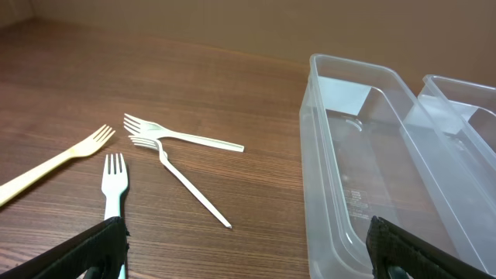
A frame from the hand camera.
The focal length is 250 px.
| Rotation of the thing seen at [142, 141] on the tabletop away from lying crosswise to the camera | 34° |
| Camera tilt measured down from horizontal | 41° |
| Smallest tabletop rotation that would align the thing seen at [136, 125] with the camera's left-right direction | 13° |
